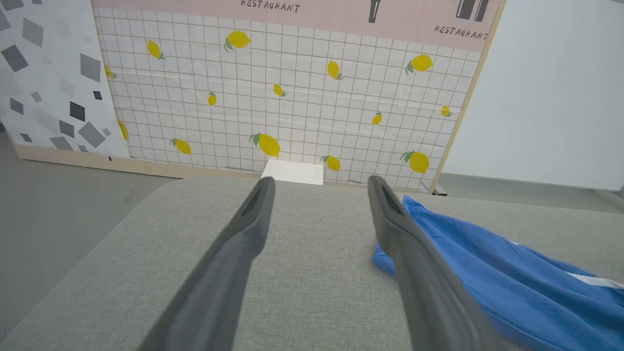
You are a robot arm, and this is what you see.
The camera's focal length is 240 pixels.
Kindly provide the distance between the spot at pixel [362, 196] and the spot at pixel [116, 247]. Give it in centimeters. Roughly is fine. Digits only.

36

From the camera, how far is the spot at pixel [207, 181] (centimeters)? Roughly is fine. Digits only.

44

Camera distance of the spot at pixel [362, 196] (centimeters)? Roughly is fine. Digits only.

42

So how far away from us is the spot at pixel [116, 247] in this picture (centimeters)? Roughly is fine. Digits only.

29

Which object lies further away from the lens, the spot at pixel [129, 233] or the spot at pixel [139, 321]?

spot at pixel [129, 233]

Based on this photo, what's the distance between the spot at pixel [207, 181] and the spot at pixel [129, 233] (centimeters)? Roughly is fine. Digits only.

15

